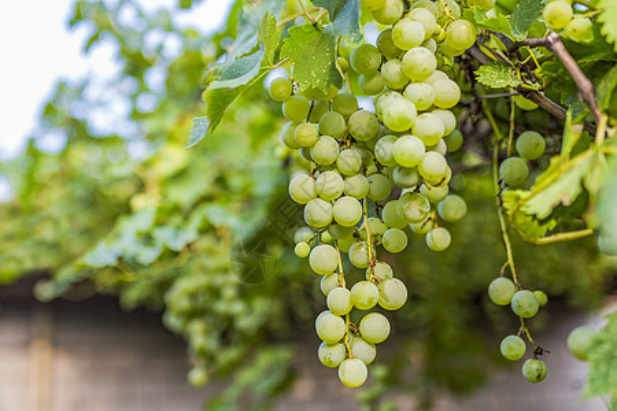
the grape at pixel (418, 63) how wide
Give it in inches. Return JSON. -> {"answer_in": 0.6}
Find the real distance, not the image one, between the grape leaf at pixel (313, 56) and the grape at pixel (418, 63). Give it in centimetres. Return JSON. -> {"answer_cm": 5.9}
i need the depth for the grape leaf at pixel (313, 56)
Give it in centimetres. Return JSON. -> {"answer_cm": 39.8}
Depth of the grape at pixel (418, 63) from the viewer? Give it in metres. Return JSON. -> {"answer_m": 0.366}
